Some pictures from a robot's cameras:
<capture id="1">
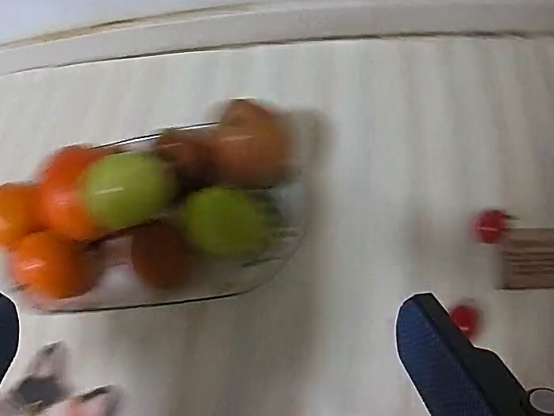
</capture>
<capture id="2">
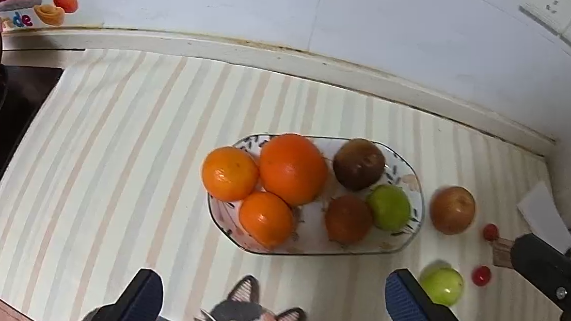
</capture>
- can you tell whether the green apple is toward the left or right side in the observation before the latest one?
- left
